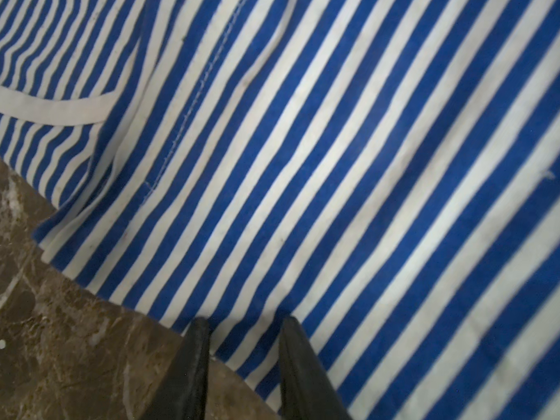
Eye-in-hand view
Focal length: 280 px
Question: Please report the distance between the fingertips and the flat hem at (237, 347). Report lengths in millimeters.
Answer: 12mm

